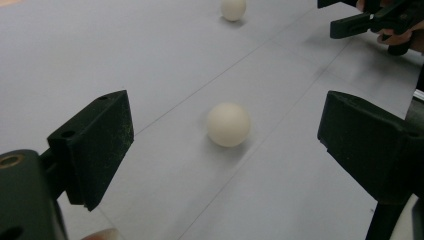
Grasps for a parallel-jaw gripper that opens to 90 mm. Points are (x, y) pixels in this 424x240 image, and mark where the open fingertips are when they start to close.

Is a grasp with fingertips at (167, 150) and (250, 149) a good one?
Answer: No

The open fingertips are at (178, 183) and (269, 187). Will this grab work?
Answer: No

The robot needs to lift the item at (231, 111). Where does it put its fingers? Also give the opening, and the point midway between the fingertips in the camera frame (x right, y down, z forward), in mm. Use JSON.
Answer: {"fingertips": [[202, 115], [250, 153]], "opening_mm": 59, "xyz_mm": [14, 13, 204]}

